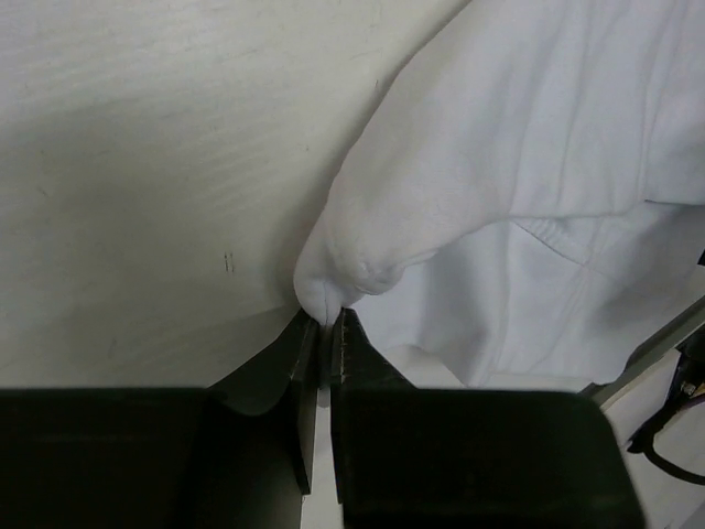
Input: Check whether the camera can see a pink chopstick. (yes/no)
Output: no
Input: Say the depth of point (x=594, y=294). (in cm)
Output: 23.9 centimeters
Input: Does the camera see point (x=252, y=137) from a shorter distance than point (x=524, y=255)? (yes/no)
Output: yes
